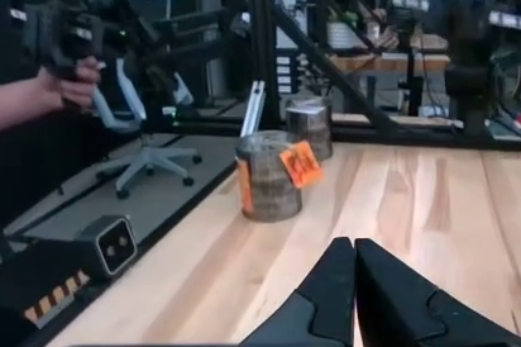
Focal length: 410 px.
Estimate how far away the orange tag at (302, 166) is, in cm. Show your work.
Physical size ≈ 5.0 cm
Endpoints: (292, 145), (311, 183)
Apparent size = sqrt((311 - 292)^2 + (183 - 145)^2) = 42 px
Distance from the camera = focal length * physical size / apparent size = 410 * 5.0 / 42 = 48.8 cm
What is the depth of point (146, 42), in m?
0.747
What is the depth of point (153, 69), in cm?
77.8
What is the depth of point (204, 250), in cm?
44.3
